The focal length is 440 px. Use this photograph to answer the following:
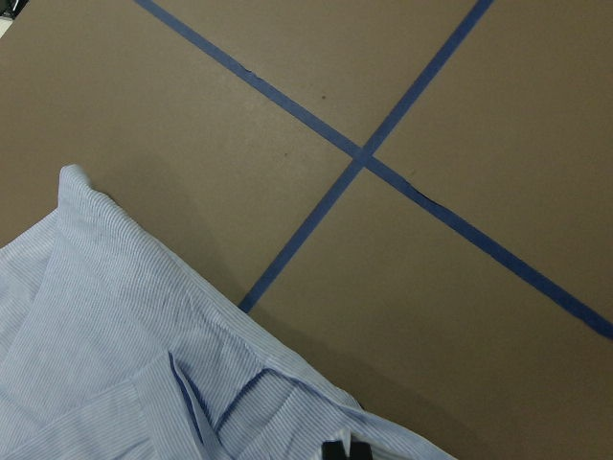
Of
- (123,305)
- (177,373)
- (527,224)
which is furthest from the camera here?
(123,305)

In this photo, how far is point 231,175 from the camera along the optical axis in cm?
36.2

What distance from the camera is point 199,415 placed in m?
0.312

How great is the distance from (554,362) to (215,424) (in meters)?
0.230

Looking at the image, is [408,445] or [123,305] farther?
[123,305]

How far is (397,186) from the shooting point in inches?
12.77

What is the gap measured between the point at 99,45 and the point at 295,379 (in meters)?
0.363

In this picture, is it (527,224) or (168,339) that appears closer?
(527,224)

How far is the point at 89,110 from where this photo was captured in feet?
1.362

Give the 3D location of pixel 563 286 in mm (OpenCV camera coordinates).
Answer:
(164, 37, 283)

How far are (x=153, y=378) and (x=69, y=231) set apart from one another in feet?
0.462

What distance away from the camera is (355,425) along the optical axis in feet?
0.968

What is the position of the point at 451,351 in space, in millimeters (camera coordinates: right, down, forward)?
(95, 81, 292)

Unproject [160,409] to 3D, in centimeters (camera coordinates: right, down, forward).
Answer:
(-10.5, 12.9, 31.6)

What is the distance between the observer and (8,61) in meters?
0.457

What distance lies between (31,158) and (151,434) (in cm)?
28.4

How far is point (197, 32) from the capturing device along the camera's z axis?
0.401 metres

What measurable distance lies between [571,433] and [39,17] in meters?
0.588

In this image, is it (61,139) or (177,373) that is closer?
(177,373)

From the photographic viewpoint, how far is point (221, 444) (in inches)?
12.45

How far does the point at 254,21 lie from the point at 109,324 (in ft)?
0.927

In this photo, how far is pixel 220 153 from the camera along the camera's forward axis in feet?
1.210

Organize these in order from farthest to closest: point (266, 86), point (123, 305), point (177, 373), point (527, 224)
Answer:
1. point (266, 86)
2. point (123, 305)
3. point (177, 373)
4. point (527, 224)
